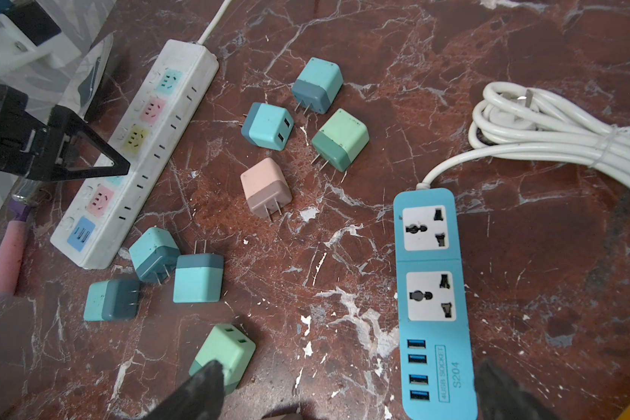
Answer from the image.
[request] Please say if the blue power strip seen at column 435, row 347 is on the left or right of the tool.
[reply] right
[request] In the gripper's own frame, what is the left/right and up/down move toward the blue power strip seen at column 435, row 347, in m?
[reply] right by 0.062 m, then down by 0.066 m
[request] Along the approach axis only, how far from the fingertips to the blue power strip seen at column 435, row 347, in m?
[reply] around 0.066 m
